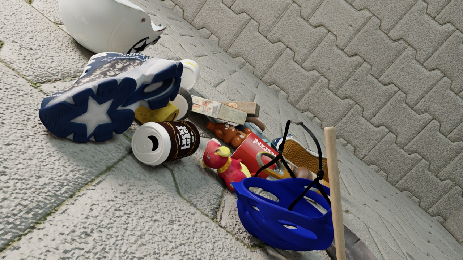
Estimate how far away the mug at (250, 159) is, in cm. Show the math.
Opposite edges: (236, 149), (268, 175)
Real size ≈ 10.0 cm
Size in the image = √((268 − 236)² + (175 − 149)²) = 41 px
Focal length ≈ 330 px
Depth = focal length × real size / size in the image = 330 × 10.0 / 41 = 80.5 cm
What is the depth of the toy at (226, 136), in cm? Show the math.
Opposite edges: (208, 121), (241, 143)
Real size ≈ 10.6 cm
Size in the image = √((241 − 208)² + (143 − 121)²) = 40 px
Depth = focal length × real size / size in the image = 330 × 10.6 / 40 = 87.5 cm
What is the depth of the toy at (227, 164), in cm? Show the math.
Opposite edges: (209, 140), (250, 177)
Real size ≈ 11.5 cm
Size in the image = √((250 − 209)² + (177 − 140)²) = 55 px
Depth = focal length × real size / size in the image = 330 × 11.5 / 55 = 69.0 cm
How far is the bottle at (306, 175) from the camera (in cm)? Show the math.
Opposite edges: (287, 163), (328, 187)
Real size ≈ 13.8 cm
Size in the image = √((328 − 287)² + (187 − 163)²) = 48 px
Depth = focal length × real size / size in the image = 330 × 13.8 / 48 = 94.9 cm
